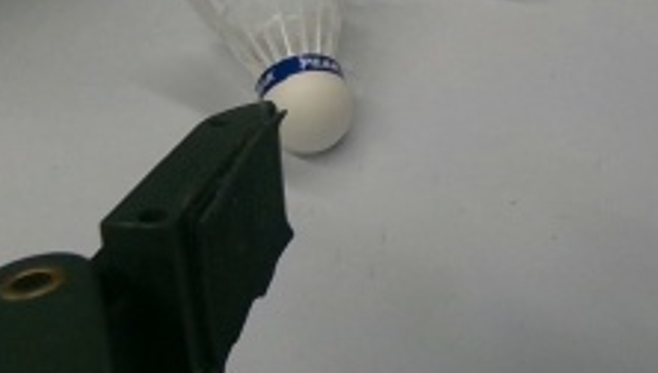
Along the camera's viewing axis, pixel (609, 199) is 160 mm out.
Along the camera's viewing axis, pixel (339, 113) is 184 mm out.
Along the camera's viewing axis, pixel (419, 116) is 197 mm out.
